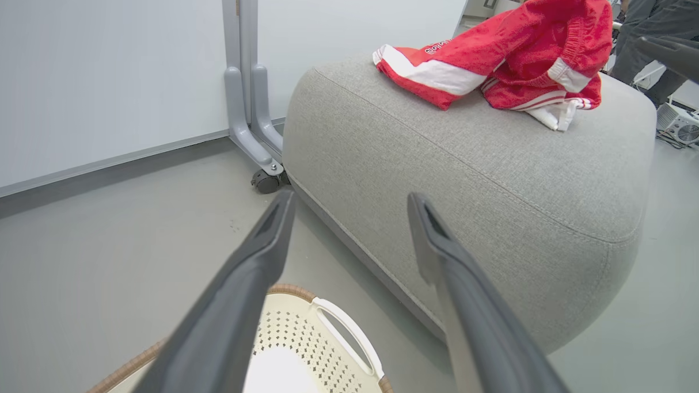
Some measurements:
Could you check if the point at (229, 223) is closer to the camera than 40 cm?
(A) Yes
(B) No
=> B
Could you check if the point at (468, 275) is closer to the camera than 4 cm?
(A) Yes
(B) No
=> B
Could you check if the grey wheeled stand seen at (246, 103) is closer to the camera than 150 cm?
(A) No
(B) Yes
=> B
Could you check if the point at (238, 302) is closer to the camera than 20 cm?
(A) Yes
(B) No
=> A
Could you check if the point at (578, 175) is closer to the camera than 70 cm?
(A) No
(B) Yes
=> B
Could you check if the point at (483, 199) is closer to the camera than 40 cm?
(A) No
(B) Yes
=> B
